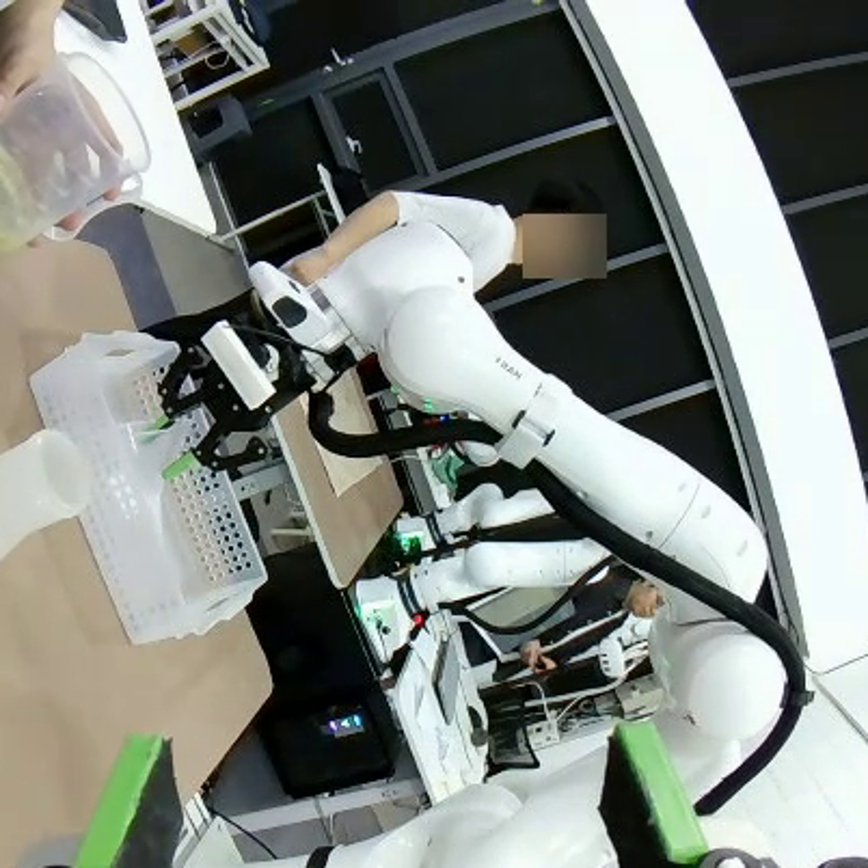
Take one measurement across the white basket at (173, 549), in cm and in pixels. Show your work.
True span ≈ 29.2 cm
Opposite edges: (90, 336), (205, 629)
Span in pixels = √((205 − 90)² + (629 − 336)²) = 315 px
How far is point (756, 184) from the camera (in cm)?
372.1
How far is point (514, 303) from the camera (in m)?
4.428
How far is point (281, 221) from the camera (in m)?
4.496
